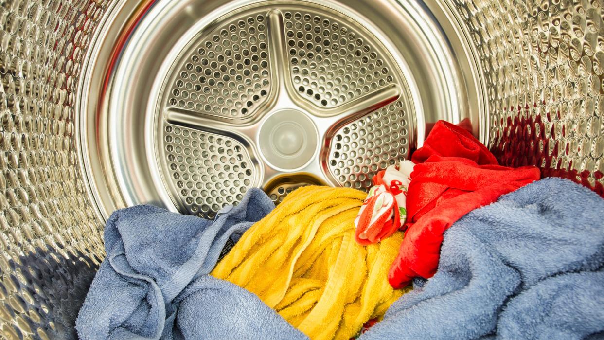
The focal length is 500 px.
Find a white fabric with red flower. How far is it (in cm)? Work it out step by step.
Location: (384, 205)
Edge pixels: (364, 243), (406, 160)
Apparent span = √((406 − 364)² + (243 − 160)²) = 93 px
True span ≈ 10.1 cm
Depth = focal length × true span / apparent span = 500 × 10.1 / 93 = 54.3 cm
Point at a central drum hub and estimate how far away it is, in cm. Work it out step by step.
Location: (288, 139)
Edge pixels: (286, 169), (291, 109)
Apparent span = √((291 − 286)² + (169 − 109)²) = 60 px
True span ≈ 8.8 cm
Depth = focal length × true span / apparent span = 500 × 8.8 / 60 = 73.3 cm
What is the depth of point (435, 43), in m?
0.682
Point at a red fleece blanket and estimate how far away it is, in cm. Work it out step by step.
Location: (448, 194)
Edge pixels: (390, 284), (481, 144)
Apparent span = √((481 − 390)² + (284 − 144)²) = 167 px
True span ≈ 17.4 cm
Depth = focal length × true span / apparent span = 500 × 17.4 / 167 = 52.1 cm
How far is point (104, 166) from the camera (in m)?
0.679
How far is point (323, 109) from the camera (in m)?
0.728
